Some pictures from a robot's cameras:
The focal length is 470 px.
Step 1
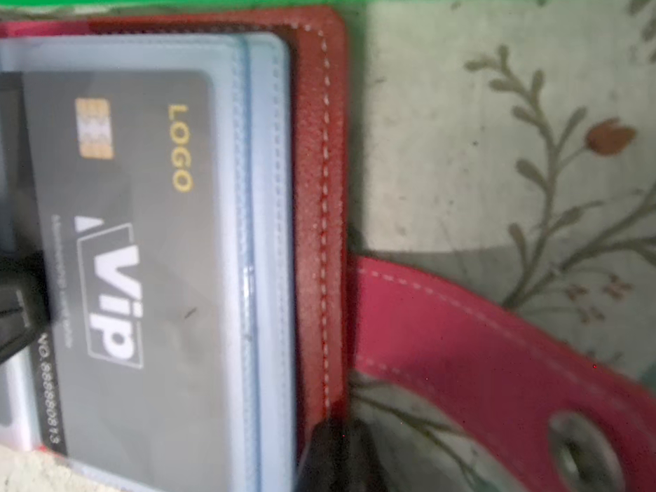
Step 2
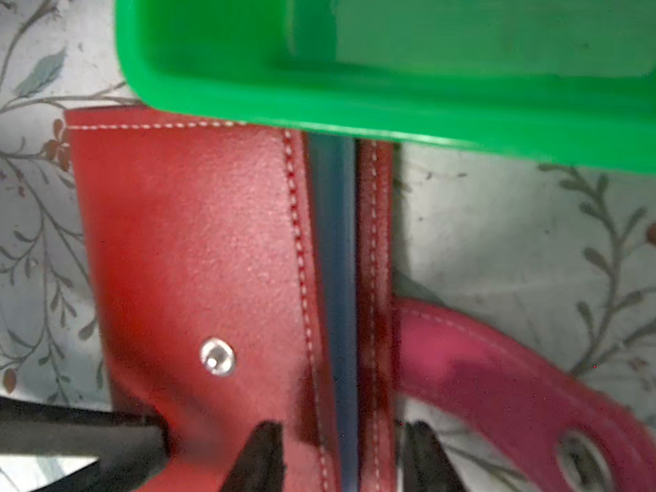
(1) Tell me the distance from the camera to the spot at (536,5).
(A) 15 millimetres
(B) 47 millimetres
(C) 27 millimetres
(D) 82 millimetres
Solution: D
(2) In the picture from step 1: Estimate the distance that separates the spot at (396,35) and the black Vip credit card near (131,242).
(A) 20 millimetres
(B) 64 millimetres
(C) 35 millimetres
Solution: B
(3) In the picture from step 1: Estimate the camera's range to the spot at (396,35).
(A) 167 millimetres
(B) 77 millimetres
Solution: B
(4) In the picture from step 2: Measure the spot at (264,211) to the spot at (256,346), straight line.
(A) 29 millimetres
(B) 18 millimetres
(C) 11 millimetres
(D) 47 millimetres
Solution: A
